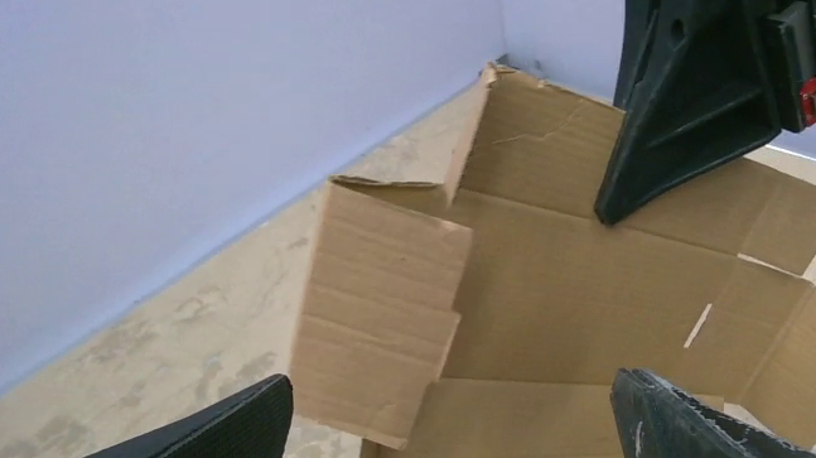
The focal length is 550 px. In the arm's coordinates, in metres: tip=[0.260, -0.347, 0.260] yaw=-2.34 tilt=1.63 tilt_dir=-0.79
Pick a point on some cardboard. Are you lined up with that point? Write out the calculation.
Cardboard: at (487, 300)
Going straight down, the gripper lands: below the image
Offset right in the image ≈ -0.004 m
Offset up in the image ≈ 0.083 m
Image right, in the arm's axes = (cos(yaw), sin(yaw)) = (cos(-2.34), sin(-2.34)) = (-0.696, -0.718)
Image up, in the arm's axes = (-sin(yaw), cos(yaw)) = (0.718, -0.696)
Move = offset right × image right + offset up × image up = -0.004 × (-0.696, -0.718) + 0.083 × (0.718, -0.696) = (0.062, -0.055) m
Goal = tip + move = (0.260, -0.347) + (0.062, -0.055) = (0.322, -0.402) m
Distance to move = √(0.062² + (-0.055)²) = 0.083 m
Lined up (within 0.02 m)? 0.083 ≥ 0.02, so no
